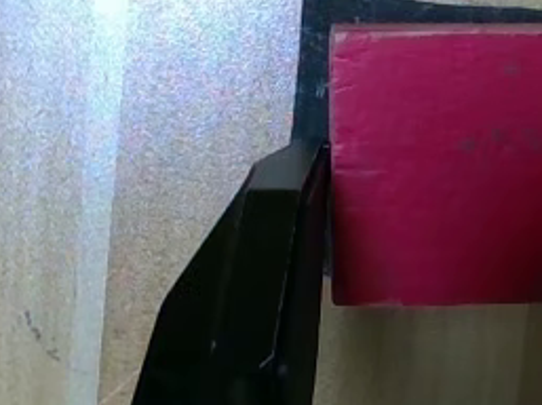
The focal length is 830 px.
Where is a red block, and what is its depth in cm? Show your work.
Location: (469, 163)
Edges: (470, 26), (470, 302)
Size in the image = 302 − 26 = 276 px
True size ≈ 3.9 cm
Distance = focal length × true size / size in the image = 830 × 3.9 / 276 = 11.7 cm
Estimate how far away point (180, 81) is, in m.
0.153
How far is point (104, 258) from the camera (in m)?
0.154
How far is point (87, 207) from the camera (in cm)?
15.4
